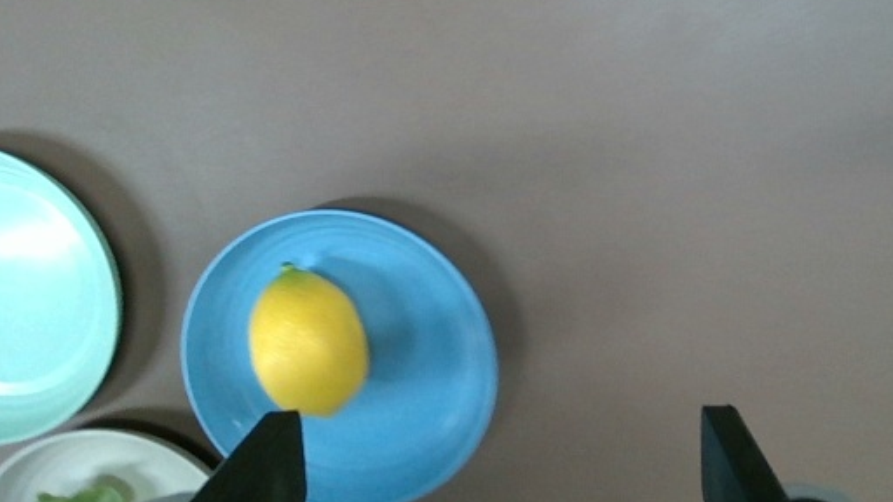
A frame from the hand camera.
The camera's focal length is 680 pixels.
Straight-line range from the fingertips to the lemon at pixel (309,351): 25 cm.
Straight-line range from the fingertips to the blue plate at pixel (53,295): 39 cm.
